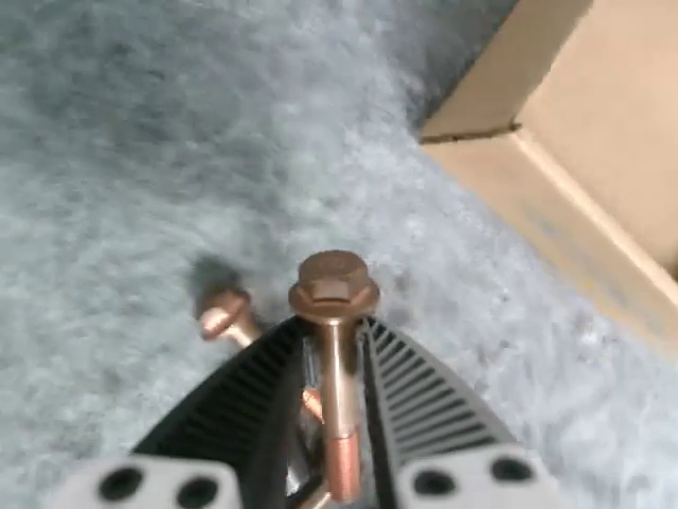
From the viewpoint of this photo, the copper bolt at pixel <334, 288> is eleven centimetres away.
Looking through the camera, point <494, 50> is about fifteen centimetres away.
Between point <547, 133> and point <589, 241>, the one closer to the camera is point <589, 241>.
